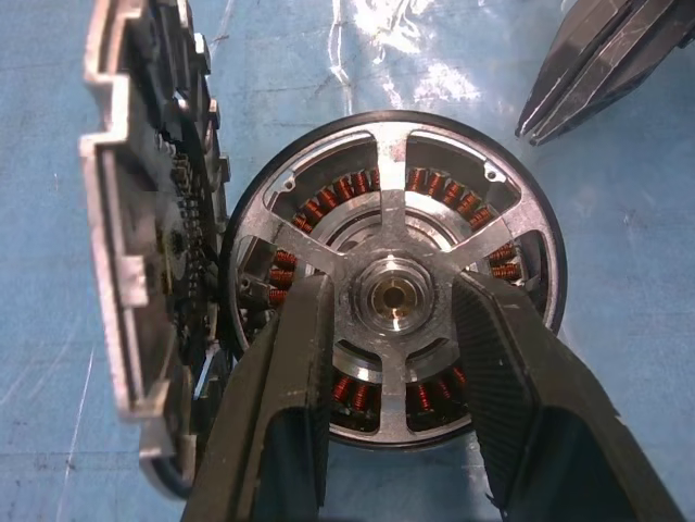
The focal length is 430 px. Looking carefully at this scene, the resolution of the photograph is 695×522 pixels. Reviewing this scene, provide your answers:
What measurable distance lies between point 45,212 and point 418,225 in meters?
0.172

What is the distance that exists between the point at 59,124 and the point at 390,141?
0.188 metres

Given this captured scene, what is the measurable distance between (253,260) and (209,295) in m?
0.014

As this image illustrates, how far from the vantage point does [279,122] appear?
196 millimetres

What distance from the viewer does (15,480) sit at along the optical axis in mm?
148

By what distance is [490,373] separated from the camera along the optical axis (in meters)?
0.073

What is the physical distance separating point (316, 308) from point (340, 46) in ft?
0.560

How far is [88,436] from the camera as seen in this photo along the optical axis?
0.150 meters

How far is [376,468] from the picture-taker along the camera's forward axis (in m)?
0.137

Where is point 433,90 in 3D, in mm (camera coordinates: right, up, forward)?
(38, 77, 189)

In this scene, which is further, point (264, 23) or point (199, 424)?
point (264, 23)

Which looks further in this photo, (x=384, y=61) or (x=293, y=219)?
(x=384, y=61)

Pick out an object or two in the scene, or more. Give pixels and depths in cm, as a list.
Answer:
- spoked rotor (382,207): 10.0 cm
- lid (130,249): 5.7 cm

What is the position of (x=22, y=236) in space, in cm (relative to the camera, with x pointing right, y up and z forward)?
(-14.1, 1.2, 18.3)

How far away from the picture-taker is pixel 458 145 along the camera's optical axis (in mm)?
99

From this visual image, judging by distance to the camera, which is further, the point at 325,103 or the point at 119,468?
the point at 325,103

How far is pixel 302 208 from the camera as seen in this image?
107mm

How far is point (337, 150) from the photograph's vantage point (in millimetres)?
101
